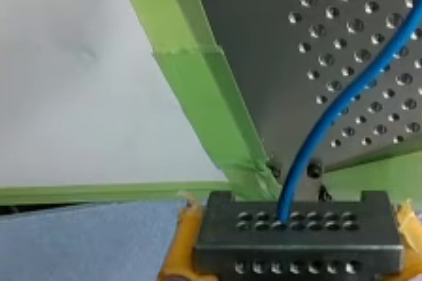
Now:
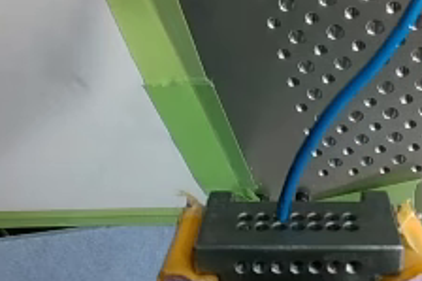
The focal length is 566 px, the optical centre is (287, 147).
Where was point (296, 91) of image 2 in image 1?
[308, 57]
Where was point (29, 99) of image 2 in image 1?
[38, 70]
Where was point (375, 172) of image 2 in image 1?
[389, 142]
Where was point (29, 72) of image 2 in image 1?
[38, 43]
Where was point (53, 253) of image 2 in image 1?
[66, 229]
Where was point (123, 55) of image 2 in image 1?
[132, 23]
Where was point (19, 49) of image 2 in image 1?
[28, 19]
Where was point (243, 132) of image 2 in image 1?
[255, 102]
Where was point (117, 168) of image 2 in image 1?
[128, 142]
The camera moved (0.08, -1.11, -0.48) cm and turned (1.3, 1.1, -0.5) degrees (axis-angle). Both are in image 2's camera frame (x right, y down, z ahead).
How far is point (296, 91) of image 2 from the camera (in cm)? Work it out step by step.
Match in image 1: (308, 57)
Lens distortion: small
Corrected for the turn = (308, 57) rotated by (-1.3, -1.1, 0.5) degrees = (298, 70)
Parallax in y = 70 − 91 = -21 px
Pixels from centre = 70 − 147 = -77 px
Depth = (focal length × move down − pixels from centre × move ahead) ÷ parallax = (566 × (-1.11) − (-77) × (-0.48)) ÷ (-21) = (-628.26 − 36.96) ÷ (-21) = -665.22 ÷ (-21) = 31.7 cm
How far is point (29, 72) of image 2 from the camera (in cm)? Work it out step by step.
Match in image 1: (38, 43)
Lens distortion: small
Corrected for the turn = (38, 43) rotated by (-1.3, -1.1, 0.5) degrees = (27, 53)
Parallax in y = 53 − 72 = -19 px
Pixels from centre = 53 − 147 = -94 px
Depth = (focal length × move down − pixels from centre × move ahead) ÷ parallax = (566 × (-1.11) − (-94) × (-0.48)) ÷ (-19) = (-628.26 − 45.12) ÷ (-19) = -673.38 ÷ (-19) = 35.4 cm
